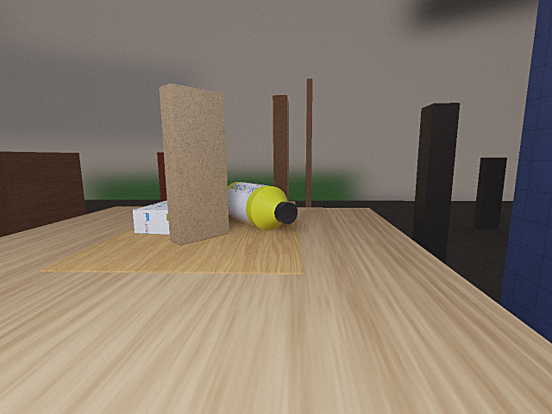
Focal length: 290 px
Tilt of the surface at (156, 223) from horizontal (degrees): 90 deg
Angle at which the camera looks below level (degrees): 10 deg
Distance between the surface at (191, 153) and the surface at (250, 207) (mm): 109 mm
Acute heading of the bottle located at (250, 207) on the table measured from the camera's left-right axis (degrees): 56 deg
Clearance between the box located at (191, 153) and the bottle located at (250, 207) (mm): 26 mm
